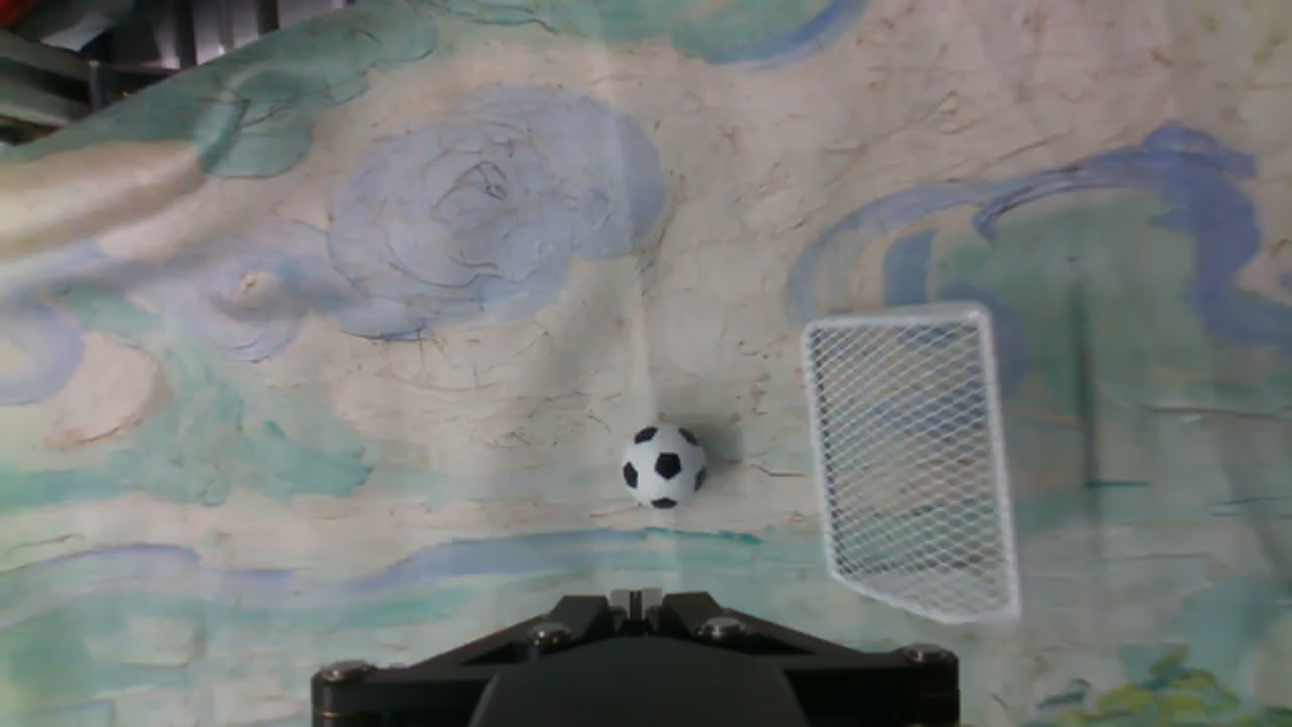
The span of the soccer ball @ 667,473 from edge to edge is 3.2 centimetres.
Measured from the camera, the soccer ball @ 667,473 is 35.7 centimetres away.
